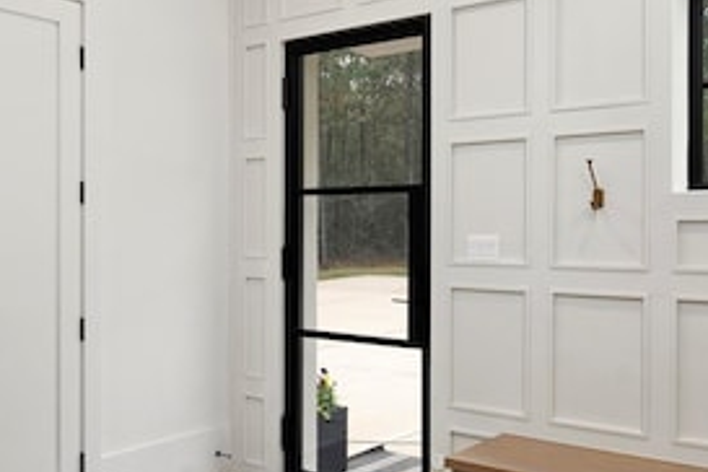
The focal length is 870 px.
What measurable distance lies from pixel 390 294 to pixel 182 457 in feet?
4.59

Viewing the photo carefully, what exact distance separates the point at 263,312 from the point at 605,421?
1912 millimetres

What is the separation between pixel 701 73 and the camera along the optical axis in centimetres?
347

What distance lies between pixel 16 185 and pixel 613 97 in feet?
8.12

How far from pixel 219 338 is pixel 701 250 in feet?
8.28

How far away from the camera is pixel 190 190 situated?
15.0ft

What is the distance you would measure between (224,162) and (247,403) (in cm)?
130

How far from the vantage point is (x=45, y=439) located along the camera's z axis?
3.82 meters

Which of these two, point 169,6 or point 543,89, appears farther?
point 169,6

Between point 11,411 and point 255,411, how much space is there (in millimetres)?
1340

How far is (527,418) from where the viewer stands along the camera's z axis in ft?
12.1

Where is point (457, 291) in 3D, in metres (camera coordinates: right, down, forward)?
(0.47, 0.26, 3.94)

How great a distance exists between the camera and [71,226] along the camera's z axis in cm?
396

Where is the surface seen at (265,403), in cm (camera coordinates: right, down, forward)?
(-47, 89, 457)

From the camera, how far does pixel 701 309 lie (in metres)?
3.28

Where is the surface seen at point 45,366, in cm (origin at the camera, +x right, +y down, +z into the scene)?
(-137, 59, 383)

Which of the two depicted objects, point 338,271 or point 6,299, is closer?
point 6,299

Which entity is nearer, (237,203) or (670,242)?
(670,242)

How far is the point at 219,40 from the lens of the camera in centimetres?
478

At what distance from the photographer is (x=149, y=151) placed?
4.35 m

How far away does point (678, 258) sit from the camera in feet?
10.9
